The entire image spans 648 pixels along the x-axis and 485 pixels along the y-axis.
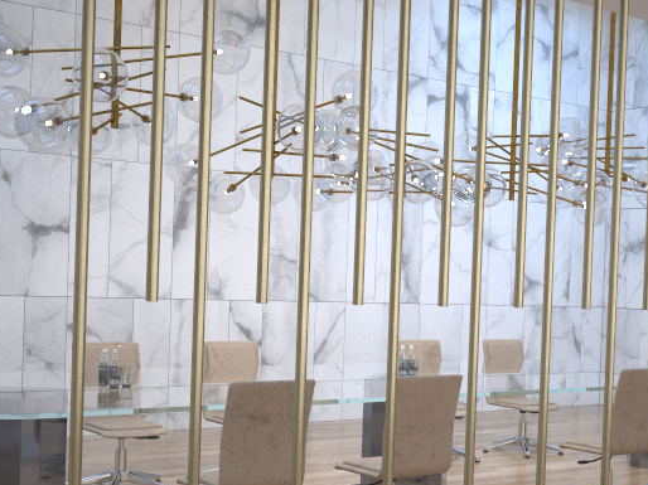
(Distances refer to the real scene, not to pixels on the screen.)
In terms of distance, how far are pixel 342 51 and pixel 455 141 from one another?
321cm

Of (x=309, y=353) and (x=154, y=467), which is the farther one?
(x=309, y=353)

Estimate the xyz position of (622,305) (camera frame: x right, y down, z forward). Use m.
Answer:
(3.74, 0.78, 13.75)

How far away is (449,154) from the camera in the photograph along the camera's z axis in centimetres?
256

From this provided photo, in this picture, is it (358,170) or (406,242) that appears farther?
(406,242)

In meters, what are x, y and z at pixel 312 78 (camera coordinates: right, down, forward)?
(-0.02, -0.34, 2.35)

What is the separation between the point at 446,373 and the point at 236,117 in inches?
159

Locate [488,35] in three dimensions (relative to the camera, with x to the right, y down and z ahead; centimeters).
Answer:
(39, -48, 262)

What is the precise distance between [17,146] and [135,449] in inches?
110

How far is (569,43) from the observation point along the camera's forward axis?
13670mm

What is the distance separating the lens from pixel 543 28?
13.4 metres

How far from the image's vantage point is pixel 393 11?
39.9 ft

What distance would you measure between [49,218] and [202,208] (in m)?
8.15

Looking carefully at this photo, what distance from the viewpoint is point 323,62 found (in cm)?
1167

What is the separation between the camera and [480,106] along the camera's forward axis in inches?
103

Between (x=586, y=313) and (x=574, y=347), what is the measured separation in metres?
0.48

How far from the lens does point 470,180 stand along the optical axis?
7.50 metres

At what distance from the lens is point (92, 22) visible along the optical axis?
209 cm

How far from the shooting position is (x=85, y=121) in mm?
2080

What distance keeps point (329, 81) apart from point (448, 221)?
30.5 ft

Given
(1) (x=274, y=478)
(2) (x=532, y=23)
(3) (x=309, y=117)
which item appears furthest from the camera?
(1) (x=274, y=478)

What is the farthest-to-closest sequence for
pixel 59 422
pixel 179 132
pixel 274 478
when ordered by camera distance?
pixel 179 132
pixel 59 422
pixel 274 478

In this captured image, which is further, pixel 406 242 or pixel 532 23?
pixel 406 242
